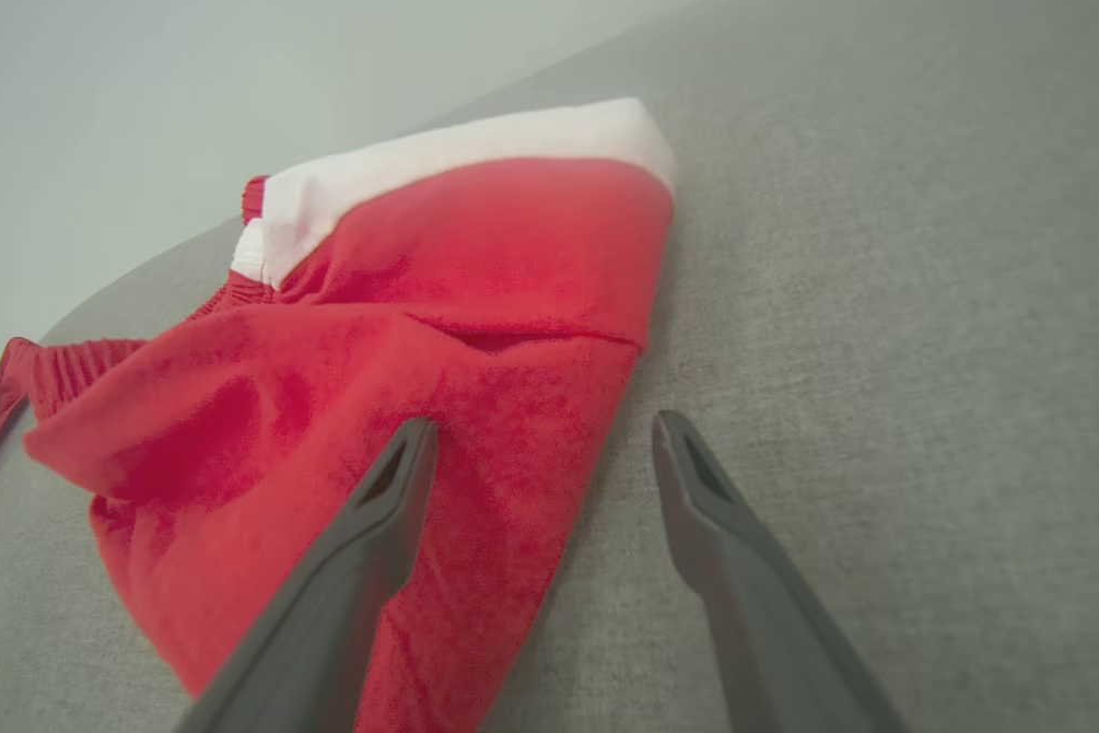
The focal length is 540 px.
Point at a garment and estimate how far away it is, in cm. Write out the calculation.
Position in the image: (451, 305)
Opposite edges: (138, 625), (668, 230)
Size in pixels = √((668 - 138)² + (625 - 230)²) = 661 px
Real size ≈ 15.5 cm
Depth = focal length · real size / size in pixels = 540 · 15.5 / 661 = 12.7 cm
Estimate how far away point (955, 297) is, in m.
0.109
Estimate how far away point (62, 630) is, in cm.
18.6
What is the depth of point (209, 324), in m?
0.123
